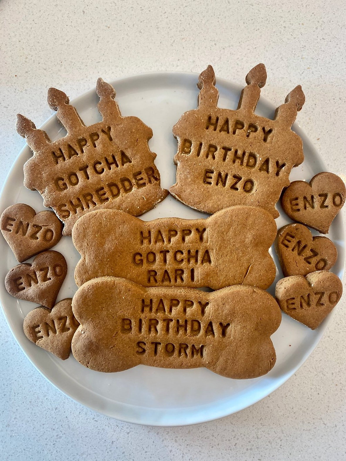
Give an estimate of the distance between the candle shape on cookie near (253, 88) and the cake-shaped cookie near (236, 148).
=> Around 48 millimetres
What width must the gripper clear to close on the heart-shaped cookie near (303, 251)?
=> Around 48 millimetres
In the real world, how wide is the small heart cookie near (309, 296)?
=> Around 48 millimetres
